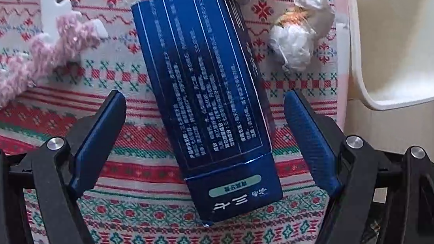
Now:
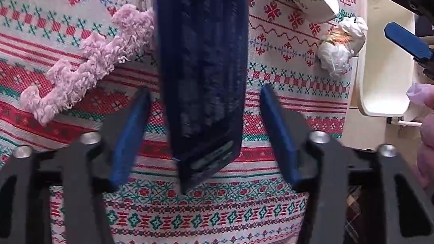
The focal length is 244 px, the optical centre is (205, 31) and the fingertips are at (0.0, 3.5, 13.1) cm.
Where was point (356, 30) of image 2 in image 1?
[313, 1]
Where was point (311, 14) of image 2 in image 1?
out of view
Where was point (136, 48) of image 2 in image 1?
[44, 66]
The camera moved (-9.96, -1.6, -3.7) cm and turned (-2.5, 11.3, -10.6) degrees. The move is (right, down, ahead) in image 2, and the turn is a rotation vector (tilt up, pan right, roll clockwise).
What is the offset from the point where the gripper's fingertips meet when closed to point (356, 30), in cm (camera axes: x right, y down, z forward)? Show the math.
Same point in image 1: (313, 1)
Lens distortion: too large to triangulate
Estimated depth ~ 20.1 cm
Right of the camera ~ 14.5 cm
Down from the camera ~ 0.0 cm
Offset = (right, down, depth) - fingertips = (14.5, 0.0, 20.1) - (0.0, 3.5, 13.1) = (14.5, -3.5, 7.0) cm
Is that point where the fingertips would close? no
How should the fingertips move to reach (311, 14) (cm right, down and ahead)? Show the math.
Same point in image 1: out of view, so can't triangulate
Estimated depth ~ 19.5 cm
Right of the camera ~ 9.1 cm
Down from the camera ~ -1.4 cm
Offset = (right, down, depth) - fingertips = (9.1, -1.4, 19.5) - (0.0, 3.5, 13.1) = (9.1, -4.9, 6.4) cm
Is that point where the fingertips would close? no
